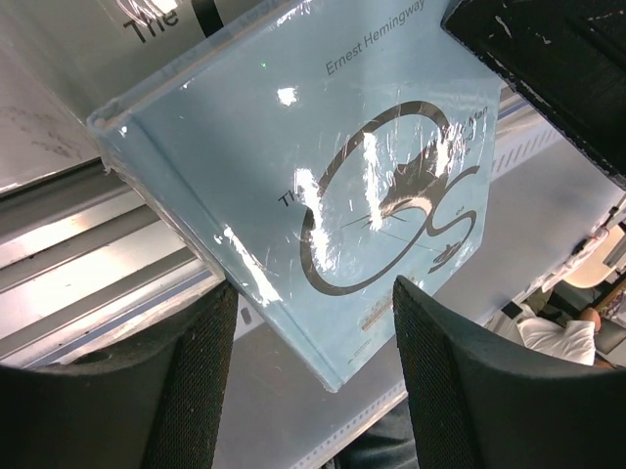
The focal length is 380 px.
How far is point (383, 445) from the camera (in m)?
0.77
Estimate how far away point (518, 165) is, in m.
0.33
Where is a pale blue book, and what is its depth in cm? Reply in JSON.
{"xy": [314, 147], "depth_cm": 11.9}
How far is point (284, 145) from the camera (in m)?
0.11
